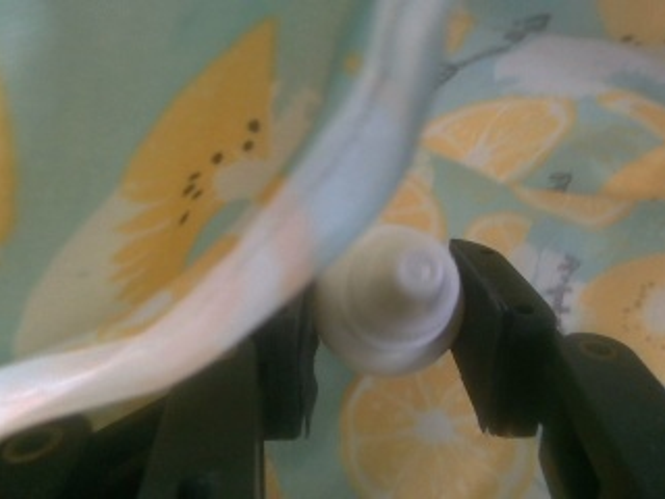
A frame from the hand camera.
From the viewpoint, the point at (645, 242) is farther than the point at (73, 225) by approximately 2.3 centimeters.
The image puts the point at (555, 59) at a depth of 13.2 centimeters.
Seen from the camera, the white round cap at pixel (397, 312) lies at a depth of 7.9 centimeters.
The estimated depth of the point at (111, 285) from the camera is 11.4 centimeters.
Relative to the camera, the point at (131, 125) sits at a depth of 12.9 centimeters.
The straight-line distance between the point at (645, 242) and the white round cap at pixel (397, 312) is 10.9 centimeters.
As the crow flies, the point at (131, 125) to the point at (555, 59) is 12.5 centimeters.
As the crow flies, the point at (393, 46) to the point at (111, 285) is 10.0 centimeters.
